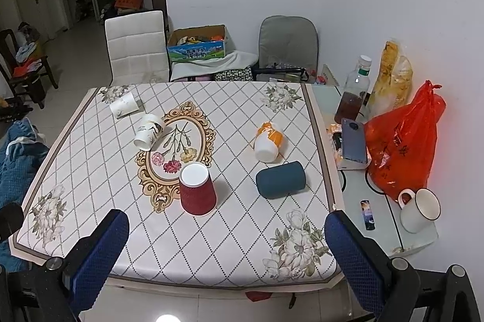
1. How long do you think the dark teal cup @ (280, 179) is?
12.0 centimeters
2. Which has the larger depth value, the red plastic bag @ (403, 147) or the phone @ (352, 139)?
the phone
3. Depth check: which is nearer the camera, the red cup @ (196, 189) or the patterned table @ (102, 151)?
the red cup
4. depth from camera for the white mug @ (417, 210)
43.5 centimeters
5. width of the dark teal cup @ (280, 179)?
7.7 centimeters
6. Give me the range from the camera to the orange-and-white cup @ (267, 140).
61.5 centimeters
